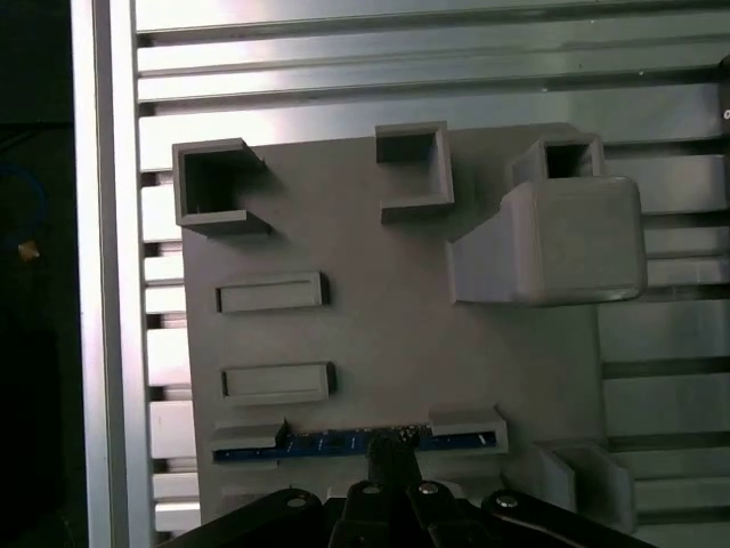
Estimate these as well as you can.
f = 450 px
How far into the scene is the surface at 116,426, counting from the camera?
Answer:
Estimated at 0.248 meters.
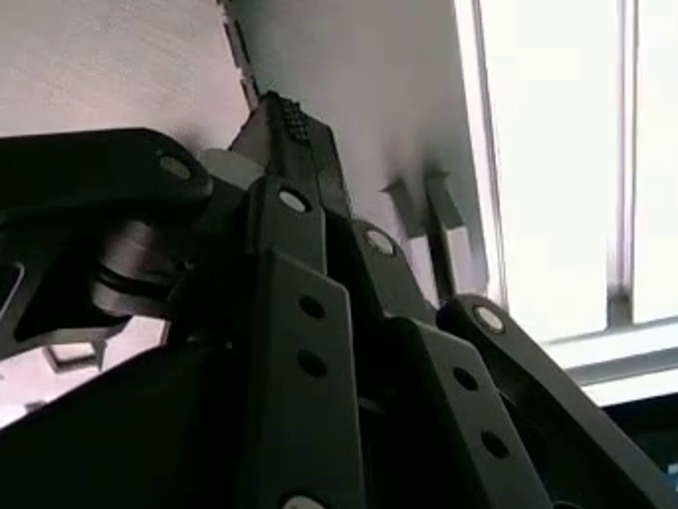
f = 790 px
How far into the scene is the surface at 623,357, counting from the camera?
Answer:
Estimated at 0.284 meters.
